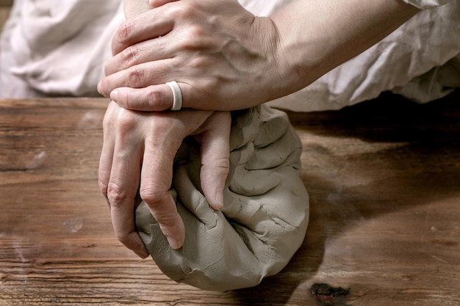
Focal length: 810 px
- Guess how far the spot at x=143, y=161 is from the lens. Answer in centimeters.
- roughly 57.3 cm
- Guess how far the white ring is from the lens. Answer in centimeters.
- roughly 57.5 cm
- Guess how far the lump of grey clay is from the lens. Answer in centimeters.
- roughly 62.4 cm
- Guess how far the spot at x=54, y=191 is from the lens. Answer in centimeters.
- roughly 73.0 cm
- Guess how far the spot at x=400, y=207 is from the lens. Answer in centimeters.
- roughly 70.2 cm
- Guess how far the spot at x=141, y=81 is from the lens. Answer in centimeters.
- roughly 58.3 cm
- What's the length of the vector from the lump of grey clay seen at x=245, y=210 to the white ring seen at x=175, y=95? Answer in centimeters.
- roughly 10.9 cm
